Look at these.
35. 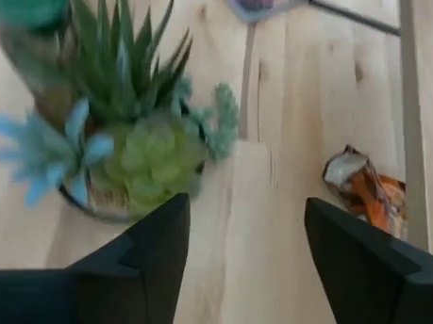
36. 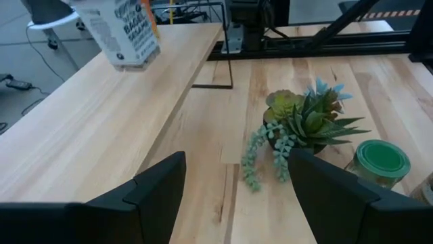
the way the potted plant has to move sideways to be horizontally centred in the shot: left.
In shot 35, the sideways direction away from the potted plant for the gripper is right.
